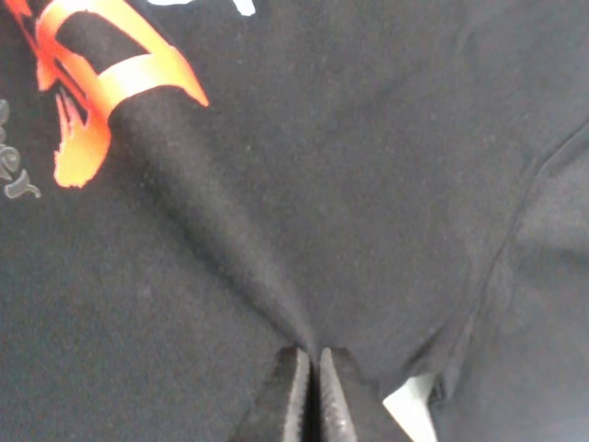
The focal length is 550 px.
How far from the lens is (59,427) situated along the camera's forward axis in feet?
0.611
